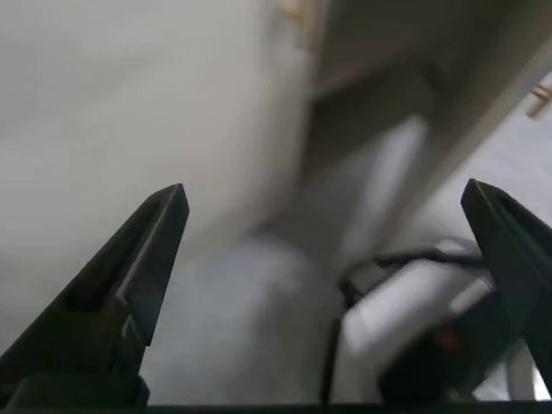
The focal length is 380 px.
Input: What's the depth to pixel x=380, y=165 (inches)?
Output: 37.0 in
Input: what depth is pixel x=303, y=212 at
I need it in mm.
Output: 878 mm
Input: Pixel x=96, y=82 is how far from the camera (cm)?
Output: 32.9 cm
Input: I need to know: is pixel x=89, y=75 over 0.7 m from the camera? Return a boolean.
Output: False
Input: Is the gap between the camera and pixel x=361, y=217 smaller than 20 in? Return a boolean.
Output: False
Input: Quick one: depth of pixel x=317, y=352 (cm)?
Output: 74.4 cm
